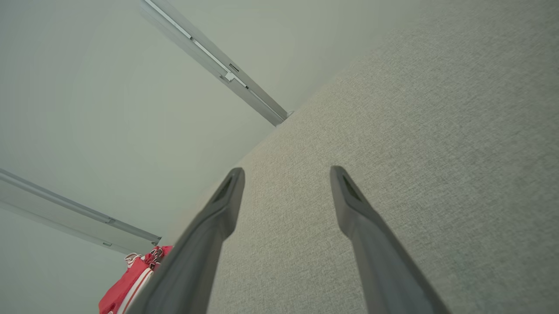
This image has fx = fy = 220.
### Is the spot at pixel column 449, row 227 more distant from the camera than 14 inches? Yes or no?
no

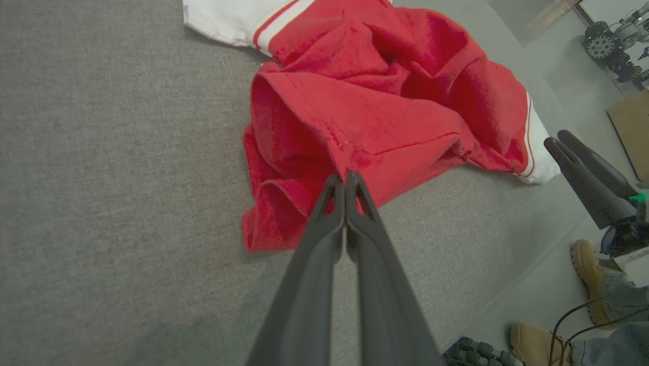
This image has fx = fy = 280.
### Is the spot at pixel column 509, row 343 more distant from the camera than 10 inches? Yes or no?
yes

